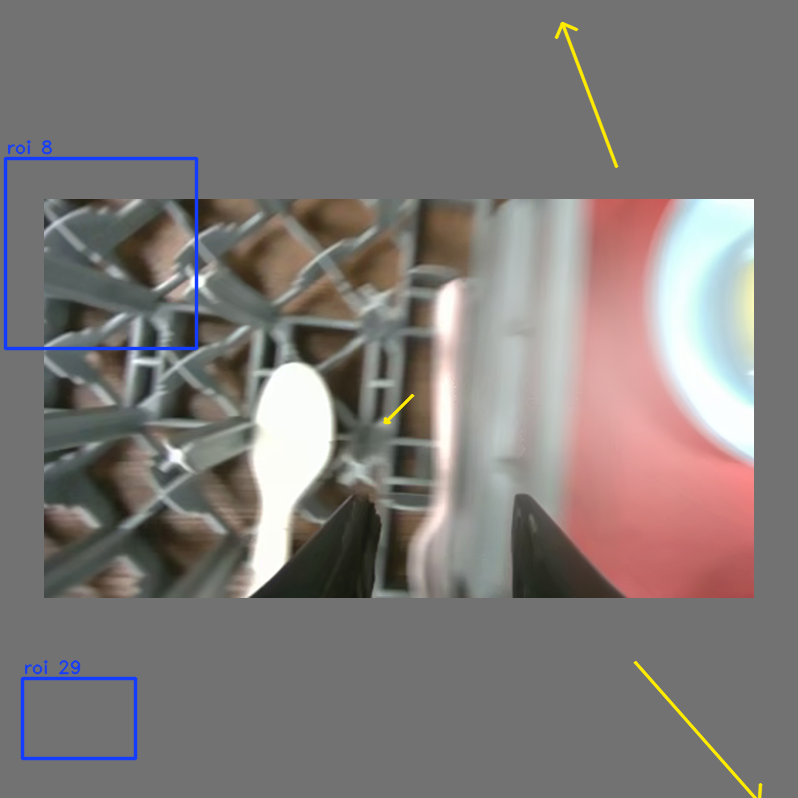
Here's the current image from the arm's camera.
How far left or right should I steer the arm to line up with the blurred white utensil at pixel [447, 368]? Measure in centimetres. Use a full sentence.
Measured sideways from the fingers, the position of the blurred white utensil at pixel [447, 368] is 0.2 centimetres right.
